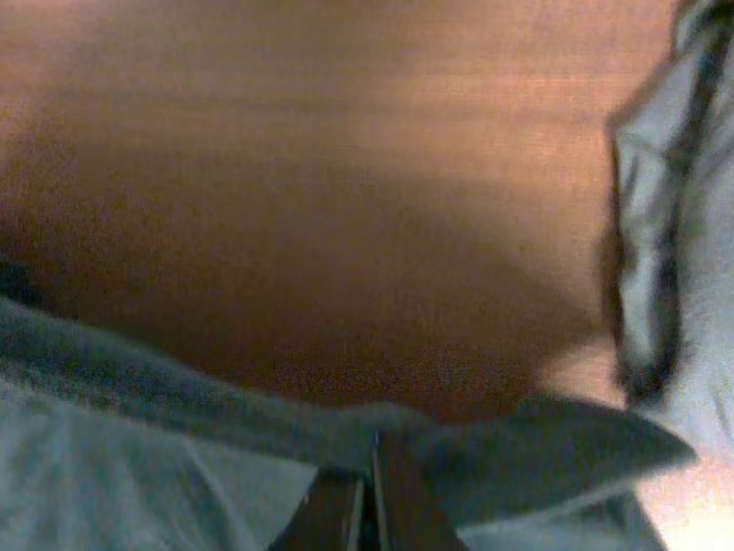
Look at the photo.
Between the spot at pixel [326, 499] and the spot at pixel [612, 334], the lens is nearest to the spot at pixel [326, 499].
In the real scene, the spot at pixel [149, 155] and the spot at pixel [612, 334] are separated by 34.3 cm, point to point.
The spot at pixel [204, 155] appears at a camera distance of 36.1 cm.
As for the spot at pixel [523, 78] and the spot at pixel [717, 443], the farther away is the spot at pixel [523, 78].
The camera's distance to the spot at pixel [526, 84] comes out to 28.5 cm.
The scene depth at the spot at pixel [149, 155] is 37.9 cm.
